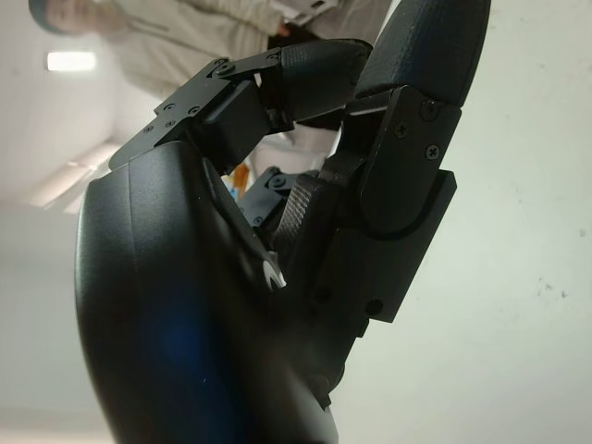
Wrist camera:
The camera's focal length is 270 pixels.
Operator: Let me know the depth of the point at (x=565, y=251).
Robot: approx. 13.2cm
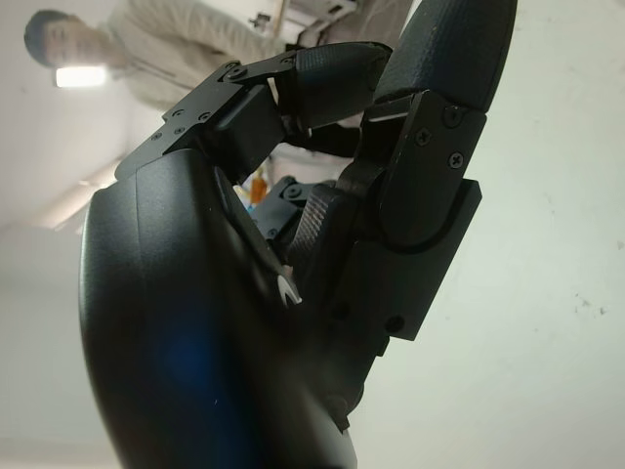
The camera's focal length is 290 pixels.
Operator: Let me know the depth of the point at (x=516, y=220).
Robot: approx. 17.9cm
